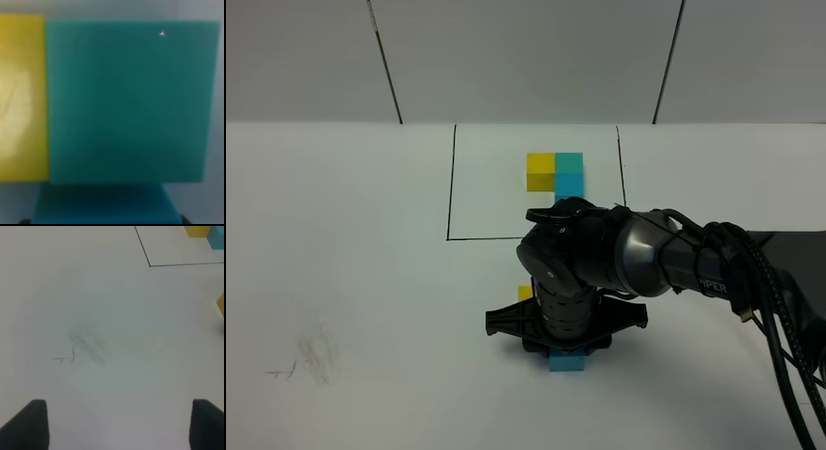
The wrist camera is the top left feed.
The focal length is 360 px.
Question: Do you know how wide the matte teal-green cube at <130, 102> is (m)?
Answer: 0.04 m

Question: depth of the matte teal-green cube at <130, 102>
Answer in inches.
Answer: 3 in

